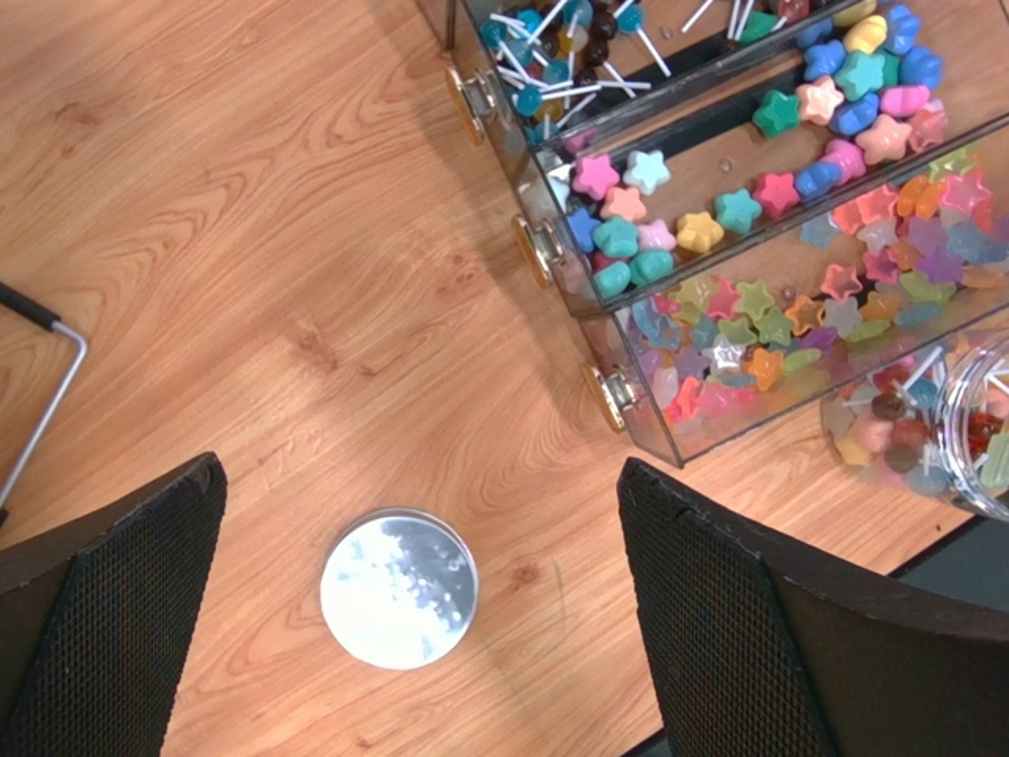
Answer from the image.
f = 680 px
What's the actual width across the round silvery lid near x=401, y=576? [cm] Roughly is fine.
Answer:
8 cm
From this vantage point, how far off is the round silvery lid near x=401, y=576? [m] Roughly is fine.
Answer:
0.37 m
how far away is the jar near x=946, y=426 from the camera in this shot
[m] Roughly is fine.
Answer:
0.29 m
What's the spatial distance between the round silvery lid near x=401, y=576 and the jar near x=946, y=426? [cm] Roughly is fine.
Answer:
26 cm
